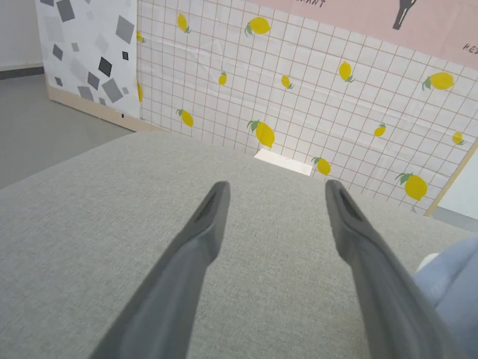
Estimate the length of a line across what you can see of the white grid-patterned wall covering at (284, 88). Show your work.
Physical size ≈ 123.0 cm
Edges: (143, 42), (469, 148)
Size in pixels = √((469 − 143)² + (148 − 42)²) = 343 px
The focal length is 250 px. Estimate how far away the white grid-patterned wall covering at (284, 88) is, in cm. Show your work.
Depth = focal length × physical size ÷ size in pixels = 250 × 123.0 ÷ 343 = 89.7 cm
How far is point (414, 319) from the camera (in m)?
0.055
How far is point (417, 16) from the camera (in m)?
0.682
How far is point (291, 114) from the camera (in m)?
0.908
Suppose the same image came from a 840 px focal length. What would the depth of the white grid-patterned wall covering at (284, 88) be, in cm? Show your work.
Depth = focal length × physical size ÷ size in pixels = 840 × 123.0 ÷ 343 = 301.2 cm
